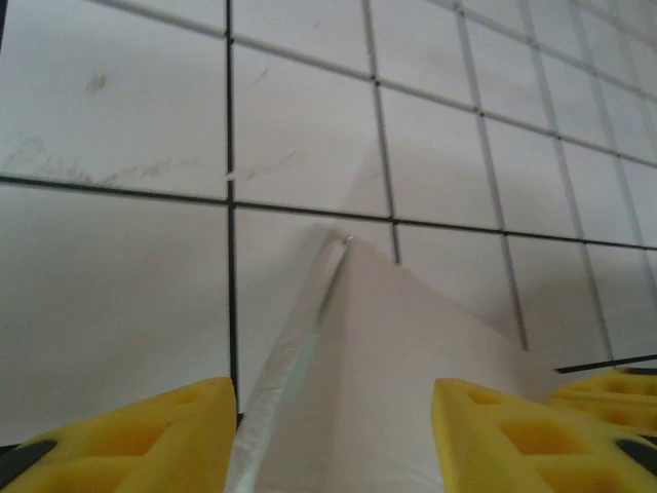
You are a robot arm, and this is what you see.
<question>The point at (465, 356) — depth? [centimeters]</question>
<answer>The depth is 24.1 cm.</answer>
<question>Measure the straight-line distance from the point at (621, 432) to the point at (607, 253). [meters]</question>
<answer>Around 0.354 m, point to point.</answer>
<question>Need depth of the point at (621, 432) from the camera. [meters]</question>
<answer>It's roughly 0.066 m from the lens.</answer>
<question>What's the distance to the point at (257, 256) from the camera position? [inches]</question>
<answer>Looks like 7.9 in.</answer>
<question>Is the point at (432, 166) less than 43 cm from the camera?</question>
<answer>Yes.</answer>
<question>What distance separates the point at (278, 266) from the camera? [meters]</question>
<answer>Approximately 0.205 m.</answer>
